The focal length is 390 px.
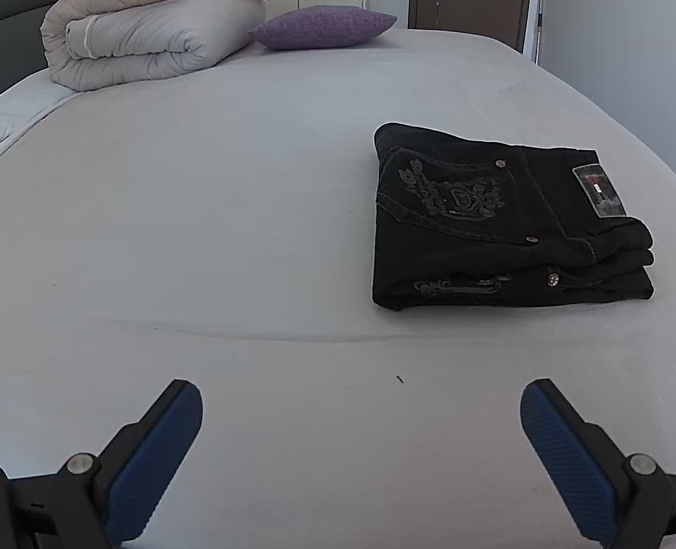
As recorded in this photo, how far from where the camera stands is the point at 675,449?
17.0 centimetres

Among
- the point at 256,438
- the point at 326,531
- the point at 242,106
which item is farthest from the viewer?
the point at 242,106

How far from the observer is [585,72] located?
1.79 m

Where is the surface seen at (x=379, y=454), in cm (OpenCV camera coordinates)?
(2.2, 10.1, 20.5)

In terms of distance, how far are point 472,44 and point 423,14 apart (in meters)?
1.77

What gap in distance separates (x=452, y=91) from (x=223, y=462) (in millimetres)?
722

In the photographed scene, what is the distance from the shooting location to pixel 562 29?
1969 mm

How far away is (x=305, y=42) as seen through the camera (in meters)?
1.01

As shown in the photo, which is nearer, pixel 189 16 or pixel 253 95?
pixel 253 95

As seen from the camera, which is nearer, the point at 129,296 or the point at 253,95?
the point at 129,296

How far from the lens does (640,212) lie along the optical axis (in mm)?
362

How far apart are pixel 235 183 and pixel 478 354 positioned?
0.33m

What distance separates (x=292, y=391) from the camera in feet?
0.78

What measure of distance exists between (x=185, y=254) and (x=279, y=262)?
3.65 inches

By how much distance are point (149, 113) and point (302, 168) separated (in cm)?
45.2

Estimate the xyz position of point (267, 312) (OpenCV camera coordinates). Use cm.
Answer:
(-5.2, 2.8, 29.0)

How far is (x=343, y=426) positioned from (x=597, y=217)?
30.0cm

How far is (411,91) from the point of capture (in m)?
0.67

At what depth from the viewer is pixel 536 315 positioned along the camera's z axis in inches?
10.63

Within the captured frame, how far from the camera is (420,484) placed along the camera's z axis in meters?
0.19

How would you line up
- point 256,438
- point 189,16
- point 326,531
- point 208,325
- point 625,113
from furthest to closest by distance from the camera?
point 625,113 > point 189,16 > point 208,325 > point 256,438 > point 326,531

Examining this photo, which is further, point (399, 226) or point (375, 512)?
point (399, 226)

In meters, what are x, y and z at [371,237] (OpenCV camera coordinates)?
(0.030, -0.033, 0.349)
